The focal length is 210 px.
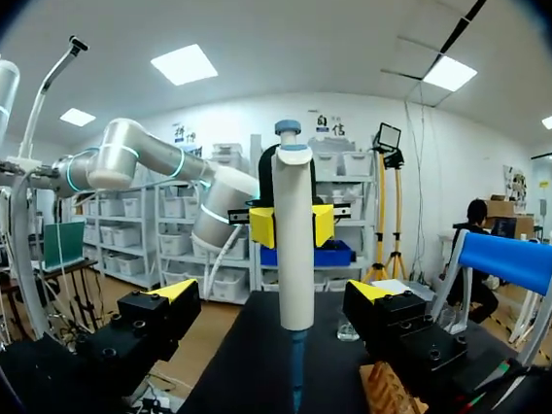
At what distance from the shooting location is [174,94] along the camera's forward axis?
89.65 inches

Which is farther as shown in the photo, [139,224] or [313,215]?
[139,224]

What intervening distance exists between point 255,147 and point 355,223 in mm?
1197

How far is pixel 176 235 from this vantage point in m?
2.013

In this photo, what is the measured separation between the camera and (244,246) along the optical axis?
2031 mm

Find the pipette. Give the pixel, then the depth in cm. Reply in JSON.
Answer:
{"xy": [295, 256], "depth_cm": 12.0}

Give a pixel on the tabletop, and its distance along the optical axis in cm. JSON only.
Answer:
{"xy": [250, 382], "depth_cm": 27.0}

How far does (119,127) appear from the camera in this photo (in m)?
0.384

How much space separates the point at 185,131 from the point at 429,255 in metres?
3.827

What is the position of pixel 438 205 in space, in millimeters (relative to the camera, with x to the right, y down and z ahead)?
(2225, -34, 2156)

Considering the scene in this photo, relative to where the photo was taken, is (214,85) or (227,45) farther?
(214,85)

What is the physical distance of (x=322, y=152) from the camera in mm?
2353

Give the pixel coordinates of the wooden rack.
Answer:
(390,401)

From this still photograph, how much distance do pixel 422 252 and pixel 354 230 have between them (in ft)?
3.490

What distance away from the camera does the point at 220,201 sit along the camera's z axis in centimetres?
39.7

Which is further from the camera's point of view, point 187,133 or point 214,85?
point 187,133

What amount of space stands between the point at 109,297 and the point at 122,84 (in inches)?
105.62

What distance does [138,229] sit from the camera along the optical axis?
251.2cm

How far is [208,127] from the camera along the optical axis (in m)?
2.583

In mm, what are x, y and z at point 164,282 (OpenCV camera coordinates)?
(-1320, 888, 2060)
